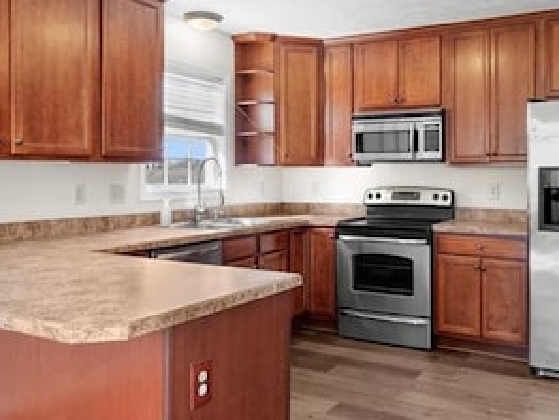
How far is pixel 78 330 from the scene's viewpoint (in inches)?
57.1

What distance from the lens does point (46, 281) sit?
2.03 m

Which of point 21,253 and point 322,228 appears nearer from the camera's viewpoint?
point 21,253

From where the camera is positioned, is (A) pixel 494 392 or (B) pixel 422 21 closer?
(A) pixel 494 392

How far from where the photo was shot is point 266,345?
6.63 ft

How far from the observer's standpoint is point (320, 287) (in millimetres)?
4809

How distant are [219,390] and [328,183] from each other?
3.77 m

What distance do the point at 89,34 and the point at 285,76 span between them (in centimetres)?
207

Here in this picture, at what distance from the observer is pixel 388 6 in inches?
157

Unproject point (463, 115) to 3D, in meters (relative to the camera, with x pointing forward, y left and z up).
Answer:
(4.42, -1.44, 0.73)

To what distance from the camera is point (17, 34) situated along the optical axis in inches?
113

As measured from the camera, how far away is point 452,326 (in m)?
4.24

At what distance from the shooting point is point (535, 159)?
12.2 feet

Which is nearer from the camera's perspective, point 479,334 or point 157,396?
point 157,396

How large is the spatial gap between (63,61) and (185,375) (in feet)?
6.83

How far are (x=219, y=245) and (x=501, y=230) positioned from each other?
6.52ft

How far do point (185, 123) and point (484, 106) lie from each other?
2317 millimetres

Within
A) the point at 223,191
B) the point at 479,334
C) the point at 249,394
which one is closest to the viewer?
the point at 249,394

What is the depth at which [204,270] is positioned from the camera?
2.25 meters

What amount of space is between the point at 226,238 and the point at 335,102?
1.75m

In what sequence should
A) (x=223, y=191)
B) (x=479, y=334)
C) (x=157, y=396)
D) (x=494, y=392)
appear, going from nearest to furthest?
(x=157, y=396) < (x=494, y=392) < (x=479, y=334) < (x=223, y=191)

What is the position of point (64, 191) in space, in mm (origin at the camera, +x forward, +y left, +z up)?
(3591, 1292, 118)

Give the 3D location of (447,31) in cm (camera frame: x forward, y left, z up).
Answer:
(445, -132, 140)
